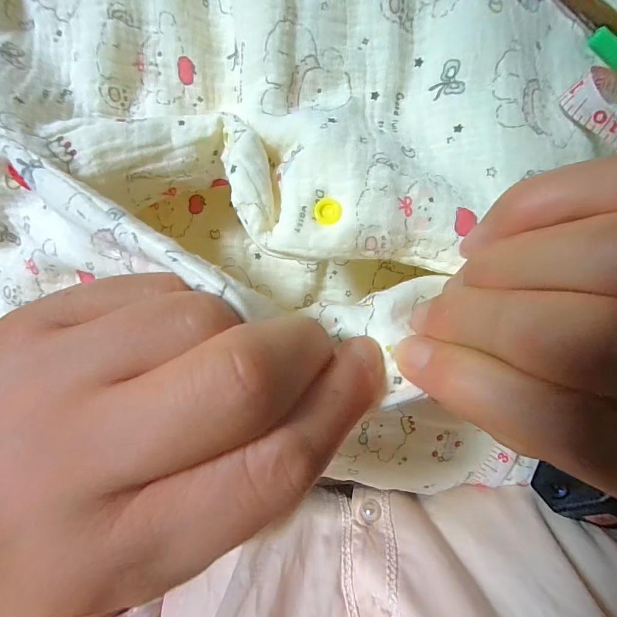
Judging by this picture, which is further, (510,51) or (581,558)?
(581,558)

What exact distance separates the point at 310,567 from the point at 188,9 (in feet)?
0.97

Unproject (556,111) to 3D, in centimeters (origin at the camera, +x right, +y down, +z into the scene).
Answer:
(10.7, -8.5, 14.7)

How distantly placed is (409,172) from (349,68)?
0.06 meters

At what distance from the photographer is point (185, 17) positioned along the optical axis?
162 mm

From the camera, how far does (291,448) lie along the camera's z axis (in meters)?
0.07

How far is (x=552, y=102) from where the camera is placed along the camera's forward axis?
149 millimetres

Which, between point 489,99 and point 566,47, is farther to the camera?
point 566,47

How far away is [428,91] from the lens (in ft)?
0.49

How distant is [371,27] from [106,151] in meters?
0.12

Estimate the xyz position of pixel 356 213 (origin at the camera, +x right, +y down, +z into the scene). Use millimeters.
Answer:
(18, -35, 124)

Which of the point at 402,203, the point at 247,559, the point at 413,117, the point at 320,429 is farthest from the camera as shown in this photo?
the point at 247,559

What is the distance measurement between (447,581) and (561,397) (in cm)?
14.3

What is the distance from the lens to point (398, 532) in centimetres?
19.1

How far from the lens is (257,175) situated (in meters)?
0.13

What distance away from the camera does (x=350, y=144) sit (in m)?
0.13

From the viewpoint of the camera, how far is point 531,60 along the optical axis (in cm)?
14.9

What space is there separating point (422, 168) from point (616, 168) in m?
0.07

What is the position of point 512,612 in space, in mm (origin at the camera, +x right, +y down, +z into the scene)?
(90, 134, 150)

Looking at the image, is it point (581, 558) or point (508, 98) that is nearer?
point (508, 98)

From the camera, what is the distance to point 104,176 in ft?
0.47

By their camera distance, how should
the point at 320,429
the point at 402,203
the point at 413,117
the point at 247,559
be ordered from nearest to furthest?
the point at 320,429, the point at 402,203, the point at 413,117, the point at 247,559

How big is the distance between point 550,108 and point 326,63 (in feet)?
0.33
